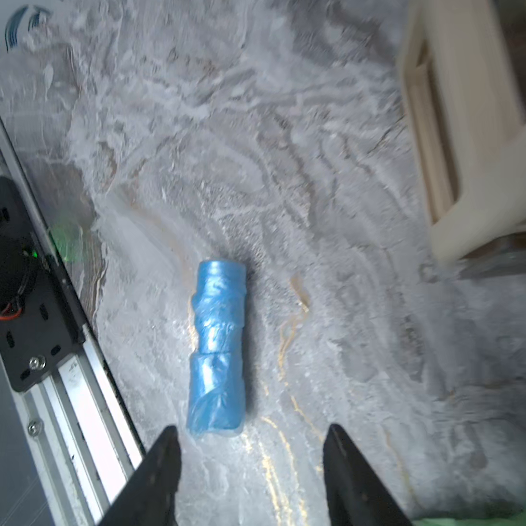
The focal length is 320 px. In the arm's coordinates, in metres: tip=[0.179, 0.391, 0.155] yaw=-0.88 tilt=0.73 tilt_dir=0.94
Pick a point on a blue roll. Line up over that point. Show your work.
Blue roll: pixel (216, 385)
Where the gripper would land: (299, 387)
Offset right in the image: about -0.053 m
Offset up in the image: about 0.002 m
Image right, in the arm's axes = (cos(yaw), sin(yaw)) = (cos(-0.88), sin(-0.88)) = (0.637, -0.771)
Image up, in the arm's axes = (-sin(yaw), cos(yaw)) = (0.771, 0.637)
Move = offset right * image right + offset up * image up = -0.053 * (0.637, -0.771) + 0.002 * (0.771, 0.637) = (-0.032, 0.042) m
Target = tip + move = (0.179, 0.391) + (-0.032, 0.042) = (0.147, 0.433) m
Length of the move = sqrt((-0.032)^2 + 0.042^2) = 0.053 m
Lined up already (within 0.02 m)? 0.053 >= 0.02, so no
